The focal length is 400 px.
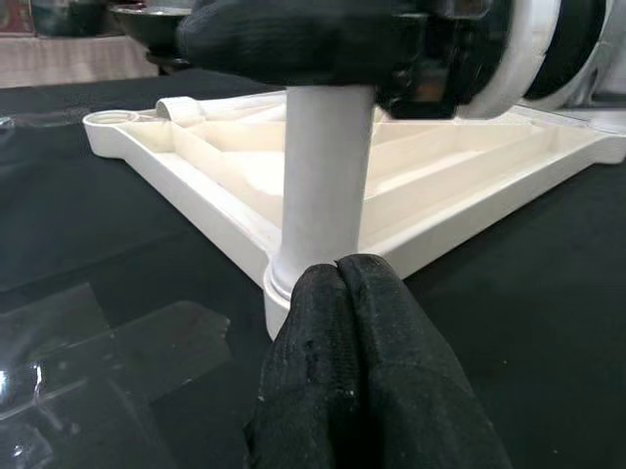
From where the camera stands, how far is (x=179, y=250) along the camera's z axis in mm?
274

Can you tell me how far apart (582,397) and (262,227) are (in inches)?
7.74

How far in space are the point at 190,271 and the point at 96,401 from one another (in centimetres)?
9.5

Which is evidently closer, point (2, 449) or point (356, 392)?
point (356, 392)

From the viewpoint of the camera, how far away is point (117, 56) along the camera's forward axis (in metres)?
1.067

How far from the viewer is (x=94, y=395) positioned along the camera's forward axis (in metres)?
0.182

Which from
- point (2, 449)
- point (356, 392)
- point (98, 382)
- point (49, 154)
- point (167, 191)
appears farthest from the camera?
point (49, 154)

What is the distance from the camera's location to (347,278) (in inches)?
3.21

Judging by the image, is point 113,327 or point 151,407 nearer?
point 151,407

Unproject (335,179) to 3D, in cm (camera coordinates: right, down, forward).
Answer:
(0.8, -2.1, 15.2)

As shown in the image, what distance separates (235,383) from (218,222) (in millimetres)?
113

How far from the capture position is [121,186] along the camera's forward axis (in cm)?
34.6

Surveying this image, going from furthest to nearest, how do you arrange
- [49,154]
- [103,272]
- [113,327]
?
[49,154] > [103,272] > [113,327]

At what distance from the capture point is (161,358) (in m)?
0.200

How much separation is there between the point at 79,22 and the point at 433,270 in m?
1.177

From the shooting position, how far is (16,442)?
16.4 centimetres

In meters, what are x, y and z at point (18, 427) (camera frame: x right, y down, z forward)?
(-0.128, 0.084, 0.169)

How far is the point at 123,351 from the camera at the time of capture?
20.3 cm

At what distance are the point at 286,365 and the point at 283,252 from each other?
0.125 metres

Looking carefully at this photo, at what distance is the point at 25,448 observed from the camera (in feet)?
0.531

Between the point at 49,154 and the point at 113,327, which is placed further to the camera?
the point at 49,154

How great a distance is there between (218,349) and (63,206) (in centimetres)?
20.5

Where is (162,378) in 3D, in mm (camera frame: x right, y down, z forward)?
(-74, 70, 190)
